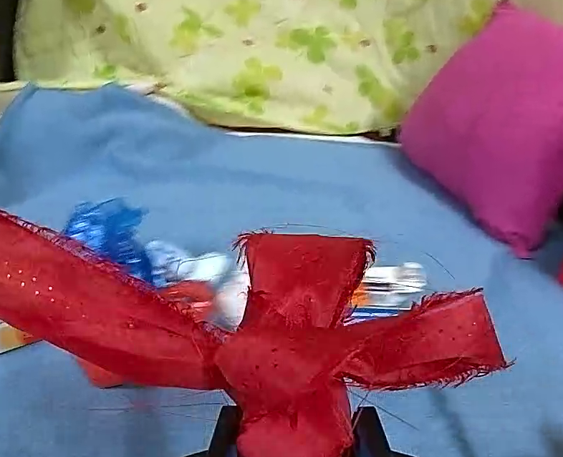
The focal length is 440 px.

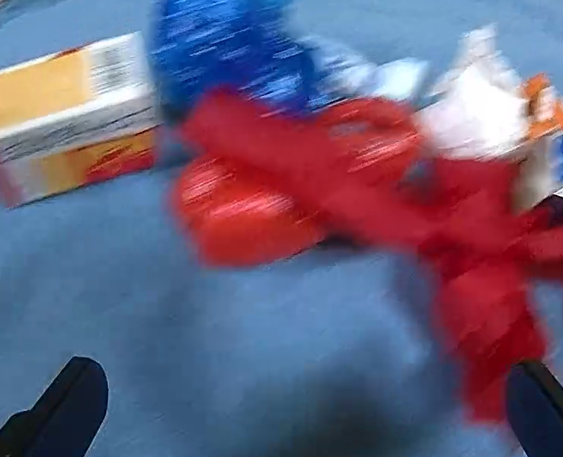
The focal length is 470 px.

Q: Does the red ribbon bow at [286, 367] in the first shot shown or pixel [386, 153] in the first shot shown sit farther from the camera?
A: pixel [386, 153] in the first shot shown
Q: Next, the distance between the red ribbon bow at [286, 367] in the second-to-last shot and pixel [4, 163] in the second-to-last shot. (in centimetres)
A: 59.0
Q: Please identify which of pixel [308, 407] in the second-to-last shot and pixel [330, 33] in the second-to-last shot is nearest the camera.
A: pixel [308, 407] in the second-to-last shot
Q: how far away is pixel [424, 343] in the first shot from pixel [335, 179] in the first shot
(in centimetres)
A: 51.8
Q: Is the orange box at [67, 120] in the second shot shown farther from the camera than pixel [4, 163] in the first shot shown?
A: no
